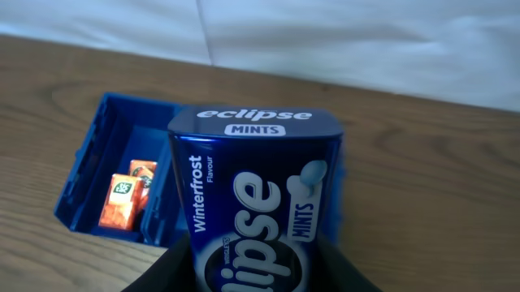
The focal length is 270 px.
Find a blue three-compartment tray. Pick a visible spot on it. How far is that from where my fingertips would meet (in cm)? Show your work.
Where the fingertips would meet: at (259, 230), depth ≈ 9.9 cm
Blue three-compartment tray: at (127, 134), depth ≈ 38.0 cm
Ahead = object depth − fingertip depth = 38.0 − 9.9 = 28.1 cm
Right of the fingertips ≈ -18.8 cm
Down from the fingertips ≈ -5.1 cm
Straight-line distance = √(ahead² + right² + down²) = √(28.1² + (-18.8)² + (-5.1)²) = 34.2 cm
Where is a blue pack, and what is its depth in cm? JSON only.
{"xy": [255, 154], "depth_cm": 5.4}
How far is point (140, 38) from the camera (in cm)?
40.7
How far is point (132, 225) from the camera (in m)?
0.314
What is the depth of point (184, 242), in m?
0.071
